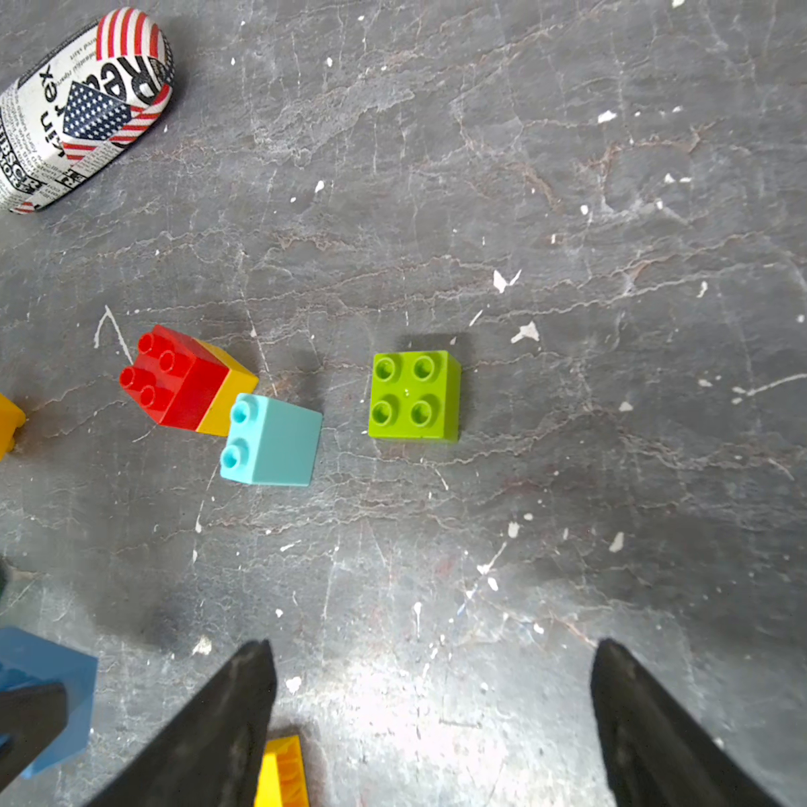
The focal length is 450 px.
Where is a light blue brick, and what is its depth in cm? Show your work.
Location: (271, 446)
Edge pixels: (229, 434), (315, 453)
Apparent size = √((315 - 229)² + (453 - 434)²) = 88 px
True size ≈ 3.7 cm
Distance from the camera = focal length · true size / apparent size = 450 · 3.7 / 88 = 18.9 cm
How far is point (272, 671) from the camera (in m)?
0.094
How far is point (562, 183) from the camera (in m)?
0.187
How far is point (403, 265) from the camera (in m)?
0.206
